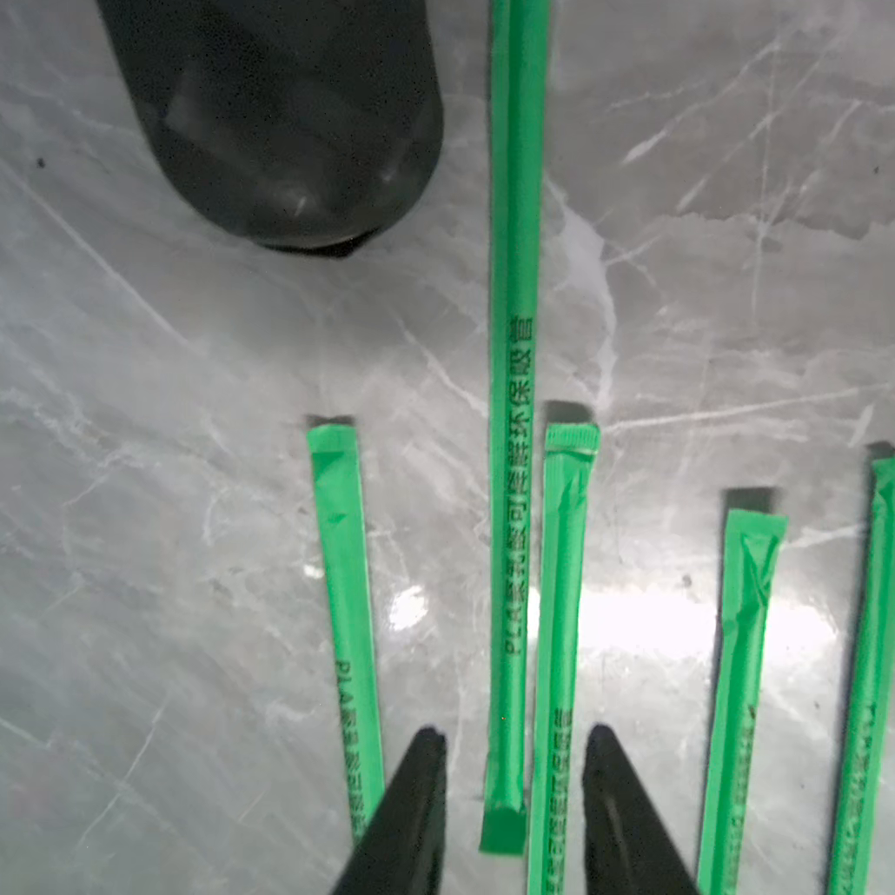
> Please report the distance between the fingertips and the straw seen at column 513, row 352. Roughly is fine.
Approx. 9 centimeters
